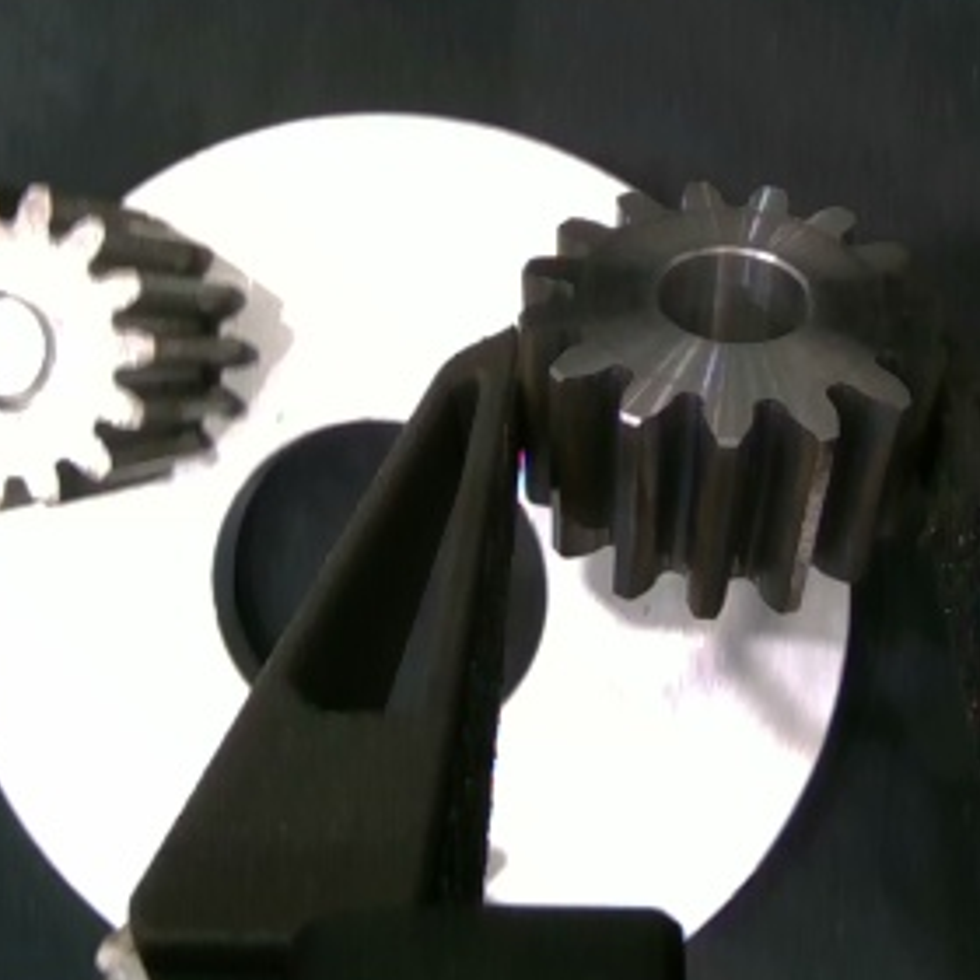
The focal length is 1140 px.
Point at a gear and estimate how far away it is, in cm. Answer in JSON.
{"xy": [50, 358], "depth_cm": 14.0}
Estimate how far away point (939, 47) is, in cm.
16.8
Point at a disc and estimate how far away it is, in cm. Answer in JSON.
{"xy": [369, 218], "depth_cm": 16.4}
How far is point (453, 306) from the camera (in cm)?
16.4
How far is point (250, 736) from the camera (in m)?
0.073
